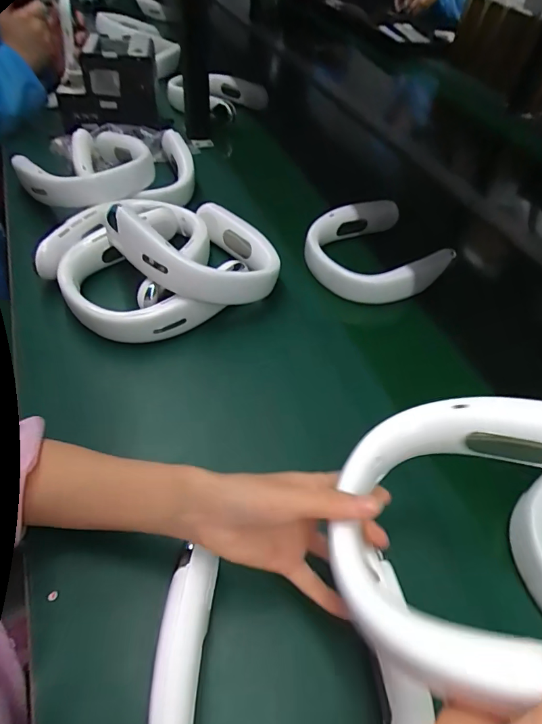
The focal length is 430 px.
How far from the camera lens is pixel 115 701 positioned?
322mm

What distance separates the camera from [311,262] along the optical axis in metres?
0.649

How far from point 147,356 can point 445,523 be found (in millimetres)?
386

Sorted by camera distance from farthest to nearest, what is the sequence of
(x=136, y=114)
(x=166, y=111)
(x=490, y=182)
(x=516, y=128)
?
(x=490, y=182), (x=516, y=128), (x=166, y=111), (x=136, y=114)

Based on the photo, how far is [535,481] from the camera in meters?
0.411

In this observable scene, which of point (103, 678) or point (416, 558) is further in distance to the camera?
point (416, 558)

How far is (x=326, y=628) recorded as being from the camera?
1.095 feet

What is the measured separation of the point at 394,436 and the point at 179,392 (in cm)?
33.7

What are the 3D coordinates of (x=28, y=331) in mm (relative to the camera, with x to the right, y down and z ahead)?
(-303, -38, 544)

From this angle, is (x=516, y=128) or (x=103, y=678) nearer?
(x=103, y=678)

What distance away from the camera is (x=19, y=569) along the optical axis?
0.347 metres

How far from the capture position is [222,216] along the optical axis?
628 mm

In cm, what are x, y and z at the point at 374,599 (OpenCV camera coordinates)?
(5.7, 13.1, 23.8)

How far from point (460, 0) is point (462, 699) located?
7.888 ft

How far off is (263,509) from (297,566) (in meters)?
0.065

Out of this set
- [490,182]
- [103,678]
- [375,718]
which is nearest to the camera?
[375,718]

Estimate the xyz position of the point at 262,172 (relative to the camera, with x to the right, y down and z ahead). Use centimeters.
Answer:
(-1.9, -43.3, 99.9)

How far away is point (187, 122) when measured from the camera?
936mm

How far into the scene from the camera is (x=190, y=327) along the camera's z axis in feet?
1.754

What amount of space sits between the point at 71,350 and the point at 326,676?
0.438 m

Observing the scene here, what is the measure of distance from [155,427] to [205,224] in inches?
11.68

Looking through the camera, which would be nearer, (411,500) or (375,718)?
(375,718)

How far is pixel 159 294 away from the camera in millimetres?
523
